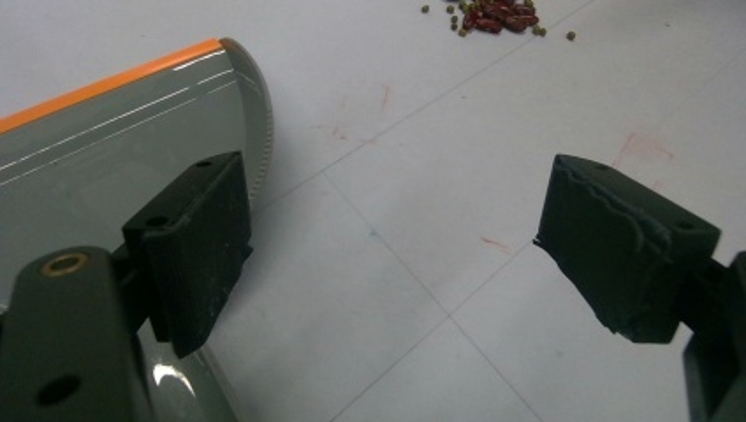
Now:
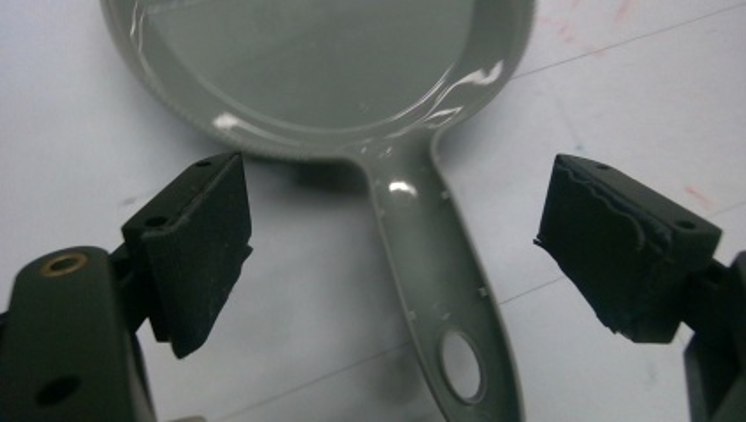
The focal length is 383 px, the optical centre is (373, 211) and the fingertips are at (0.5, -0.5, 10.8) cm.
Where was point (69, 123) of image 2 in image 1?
out of view
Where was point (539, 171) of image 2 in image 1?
[339, 269]
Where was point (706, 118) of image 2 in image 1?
[481, 171]
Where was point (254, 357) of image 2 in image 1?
out of view
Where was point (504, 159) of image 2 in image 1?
[301, 268]
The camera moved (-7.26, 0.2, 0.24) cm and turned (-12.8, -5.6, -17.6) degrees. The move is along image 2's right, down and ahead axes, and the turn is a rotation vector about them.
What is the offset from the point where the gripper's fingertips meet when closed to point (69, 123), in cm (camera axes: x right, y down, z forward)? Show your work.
Match in image 1: out of view, so can't triangulate
Depth ≈ 15.7 cm
Right of the camera = (x − centre x) × depth / focal length = (69 − 373) × 15.7 / 383 = -12.5 cm
Down from the camera = (y − centre y) × depth / focal length = (123 − 211) × 15.7 / 383 = -3.6 cm
From the fingertips = (right, down, depth) − fingertips = (-12.5, -3.6, 15.7) − (0.5, -0.5, 10.8) = (-13.0, -3.1, 4.9) cm
Between the fingers? no
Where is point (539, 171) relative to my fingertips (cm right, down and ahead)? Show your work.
Match in image 1: (339, 269)
Lens distortion: small
Without the rotation = (339, 269) rotated by (12.8, 5.6, 17.6) degrees = (373, 177)
Parallax in x = 373 − 539 = -166 px
Pixels from centre = 373 − 373 = 0 px
Depth = (focal length × move right − pixels from centre × move ahead) / parallax = (383 × (-7.26) − 0 × 0.24) / (-166) = (-2780.58 − 0) / (-166) = -2780.58 / (-166) = 16.8 cm
Right of the camera = (x − centre x) × depth / focal length = (539 − 373) × 16.8 / 383 = 7.3 cm
Down from the camera = (y − centre y) × depth / focal length = (171 − 211) × 16.8 / 383 = -1.8 cm
From the fingertips = (right, down, depth) − fingertips = (7.3, -1.8, 16.8) − (0.5, -0.5, 10.8) = (6.8, -1.3, 6.0) cm
Between the fingers? no
